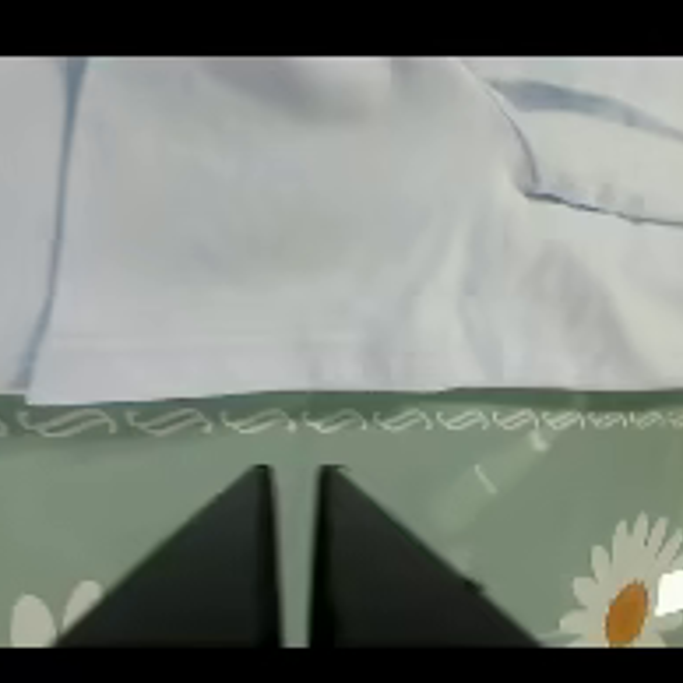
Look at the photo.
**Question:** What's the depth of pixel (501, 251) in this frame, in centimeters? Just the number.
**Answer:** 36.4

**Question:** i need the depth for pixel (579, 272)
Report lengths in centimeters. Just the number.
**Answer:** 39.8

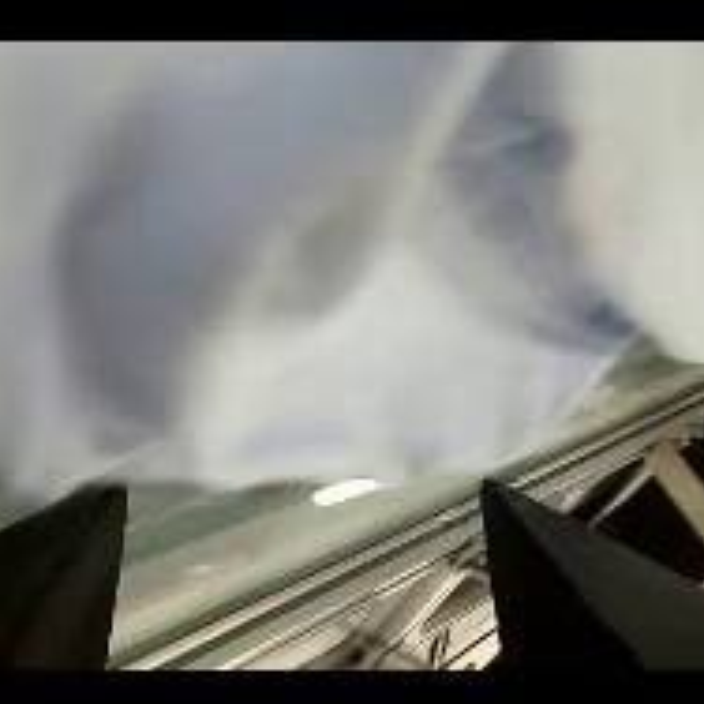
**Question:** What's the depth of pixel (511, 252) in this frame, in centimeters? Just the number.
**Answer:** 23.2

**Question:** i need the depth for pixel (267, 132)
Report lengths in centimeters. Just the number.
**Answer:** 13.8

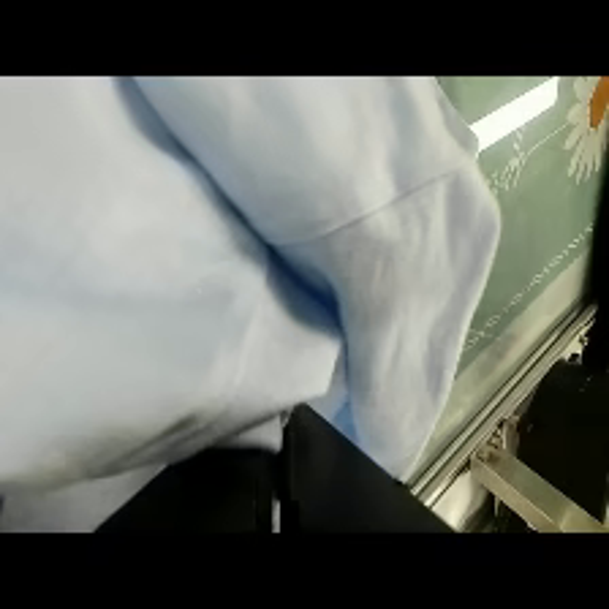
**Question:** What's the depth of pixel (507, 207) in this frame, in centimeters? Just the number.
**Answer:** 42.0

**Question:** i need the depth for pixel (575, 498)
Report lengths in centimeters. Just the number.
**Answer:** 48.2

